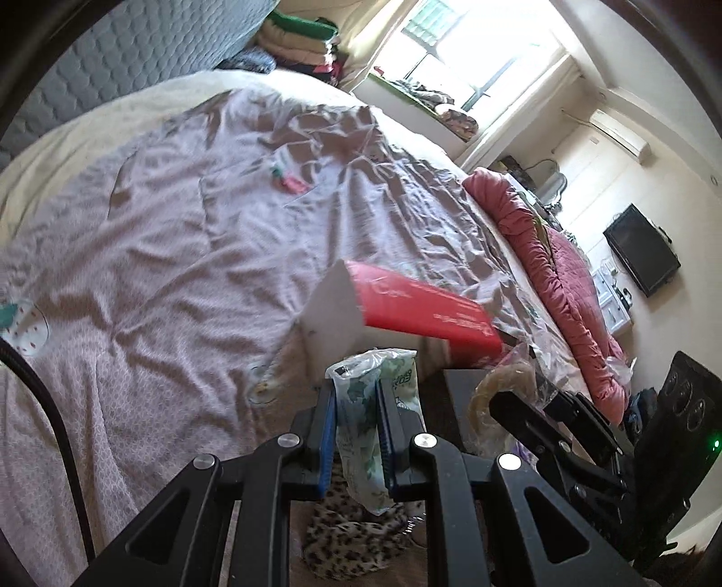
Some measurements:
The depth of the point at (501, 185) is 40.0 in.
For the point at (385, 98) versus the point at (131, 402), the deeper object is the point at (385, 98).
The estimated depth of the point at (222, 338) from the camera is 7.1 in.
